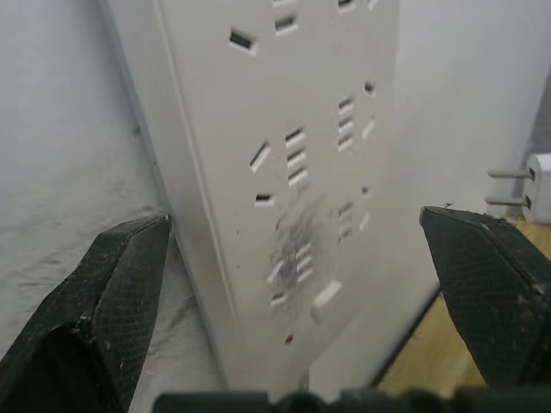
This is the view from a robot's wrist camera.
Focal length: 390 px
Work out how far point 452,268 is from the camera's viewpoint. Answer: 0.090m
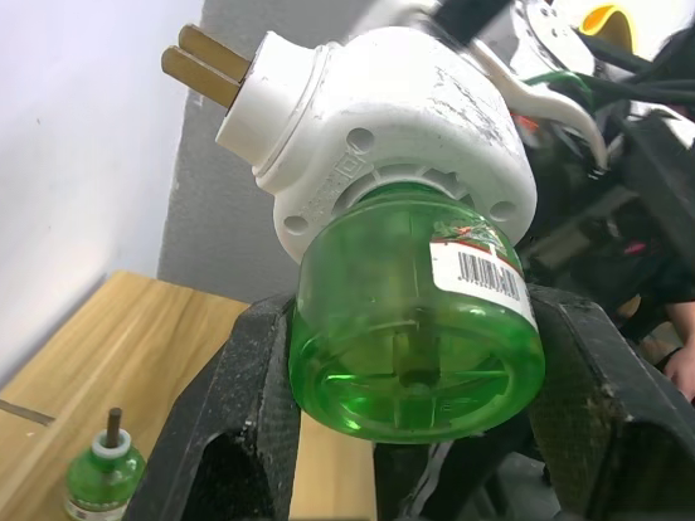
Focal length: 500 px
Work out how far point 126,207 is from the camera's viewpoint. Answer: 0.543m
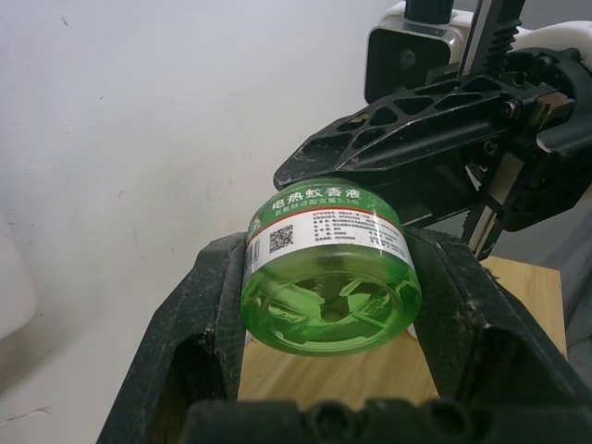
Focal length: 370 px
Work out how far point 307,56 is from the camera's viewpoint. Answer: 0.387m
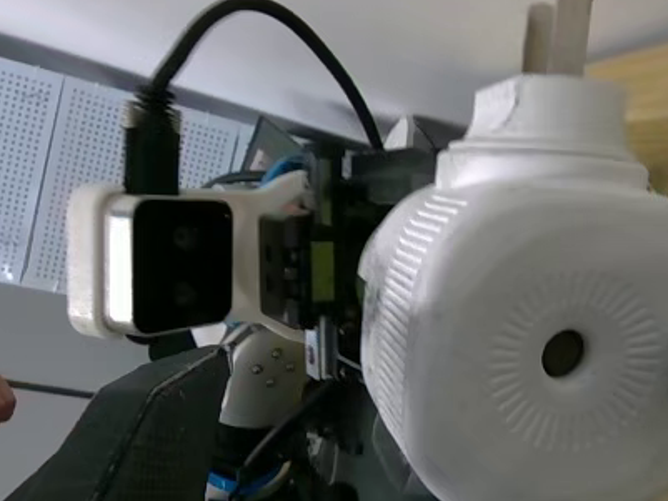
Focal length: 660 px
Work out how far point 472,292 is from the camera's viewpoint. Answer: 0.096m
